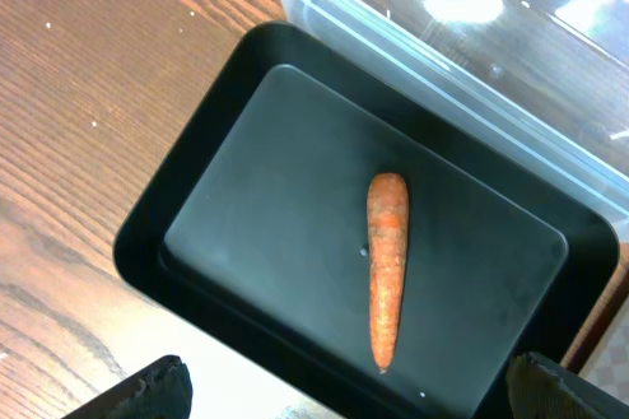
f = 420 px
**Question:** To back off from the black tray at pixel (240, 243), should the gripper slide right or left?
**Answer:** Right.

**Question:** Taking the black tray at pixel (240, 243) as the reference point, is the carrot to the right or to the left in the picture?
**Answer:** Right.

